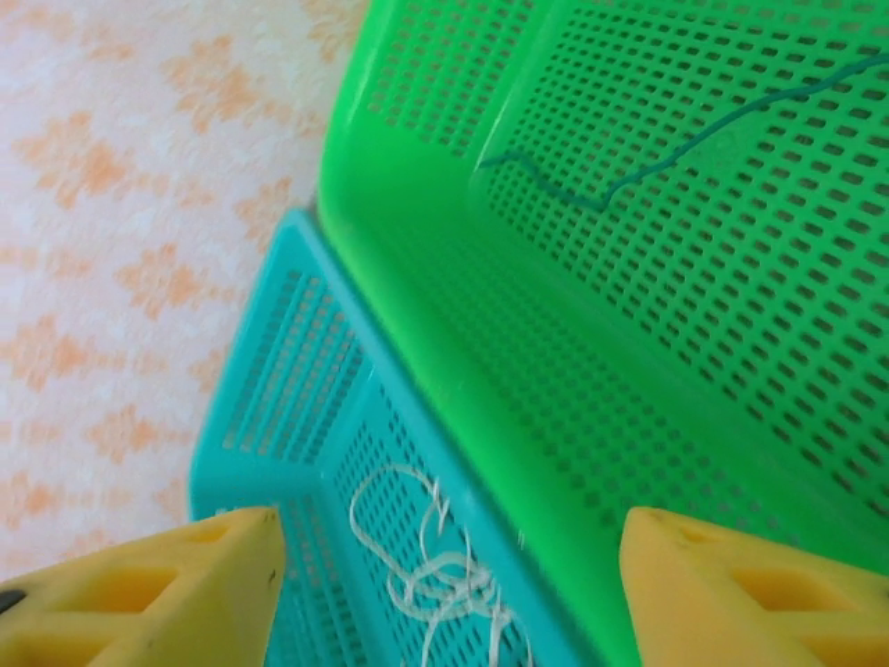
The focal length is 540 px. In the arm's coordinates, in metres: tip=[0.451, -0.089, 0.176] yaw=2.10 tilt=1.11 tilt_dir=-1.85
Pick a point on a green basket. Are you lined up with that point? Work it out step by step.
Green basket: at (674, 348)
Spot straight below the gripper: (827, 499)
Offset right in the picture ≈ -0.049 m
Offset up in the picture ≈ 0.060 m
Picture right, in the arm's axes = (cos(yaw), sin(yaw)) = (cos(2.10), sin(2.10)) = (-0.505, 0.863)
Picture up, in the arm's axes = (-sin(yaw), cos(yaw)) = (-0.863, -0.505)
Move = offset right · picture right + offset up · picture up = -0.049 · (-0.505, 0.863) + 0.060 · (-0.863, -0.505) = (-0.027, -0.073) m
Goal = tip + move = (0.451, -0.089) + (-0.027, -0.073) = (0.424, -0.162) m
Distance to move = √((-0.027)² + (-0.073)²) = 0.078 m
Lined up (within 0.02 m)? 0.078 ≥ 0.02, so no
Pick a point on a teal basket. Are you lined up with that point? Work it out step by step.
Teal basket: at (303, 420)
Spot straight below the gripper: (827, 499)
Offset right in the picture ≈ -0.346 m
Offset up in the picture ≈ 0.048 m
Picture right, in the arm's axes = (cos(yaw), sin(yaw)) = (cos(2.10), sin(2.10)) = (-0.505, 0.863)
Picture up, in the arm's axes = (-sin(yaw), cos(yaw)) = (-0.863, -0.505)
Move = offset right · picture right + offset up · picture up = -0.346 · (-0.505, 0.863) + 0.048 · (-0.863, -0.505) = (0.133, -0.323) m
Goal = tip + move = (0.451, -0.089) + (0.133, -0.323) = (0.584, -0.412) m
Distance to move = √(0.133² + (-0.323)²) = 0.349 m
Lined up (within 0.02 m)? 0.349 ≥ 0.02, so no
